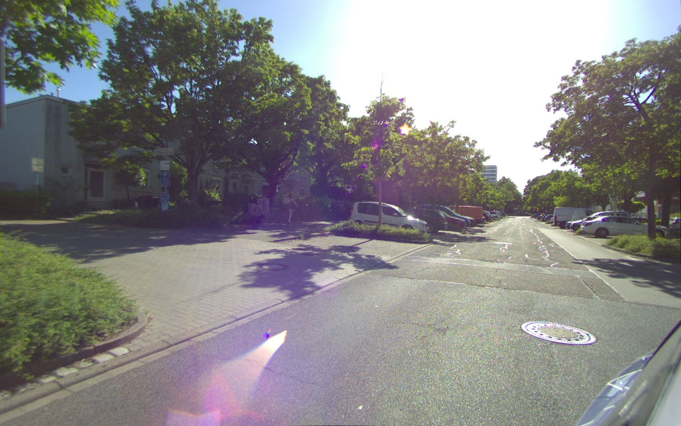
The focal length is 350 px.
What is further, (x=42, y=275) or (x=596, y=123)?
(x=596, y=123)

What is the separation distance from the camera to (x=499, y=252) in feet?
38.9

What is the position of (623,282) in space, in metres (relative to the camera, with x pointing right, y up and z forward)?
(6.02, -1.48, 7.37)

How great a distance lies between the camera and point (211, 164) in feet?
99.2

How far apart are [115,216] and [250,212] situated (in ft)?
21.1

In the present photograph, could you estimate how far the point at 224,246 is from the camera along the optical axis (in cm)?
1029

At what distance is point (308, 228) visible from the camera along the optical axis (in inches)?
699

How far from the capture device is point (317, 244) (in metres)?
12.4

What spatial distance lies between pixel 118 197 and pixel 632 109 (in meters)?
28.2

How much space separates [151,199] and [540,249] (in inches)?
813

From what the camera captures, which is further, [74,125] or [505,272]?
[74,125]

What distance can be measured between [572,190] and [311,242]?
4514cm

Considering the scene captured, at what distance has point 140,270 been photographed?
678cm

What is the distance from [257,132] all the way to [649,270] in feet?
56.5

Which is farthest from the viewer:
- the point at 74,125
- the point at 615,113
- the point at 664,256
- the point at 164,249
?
the point at 74,125

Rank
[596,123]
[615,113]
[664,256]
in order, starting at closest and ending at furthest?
[664,256]
[596,123]
[615,113]

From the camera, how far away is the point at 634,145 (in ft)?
47.1

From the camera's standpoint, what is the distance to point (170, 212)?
1502 centimetres

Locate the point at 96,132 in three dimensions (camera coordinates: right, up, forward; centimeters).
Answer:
(-1074, 328, 1577)

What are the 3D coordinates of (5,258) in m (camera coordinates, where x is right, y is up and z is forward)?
(-3.89, -0.57, 4.15)

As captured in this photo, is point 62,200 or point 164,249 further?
point 62,200

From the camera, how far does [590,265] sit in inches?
379

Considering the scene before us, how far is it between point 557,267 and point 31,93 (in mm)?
11111
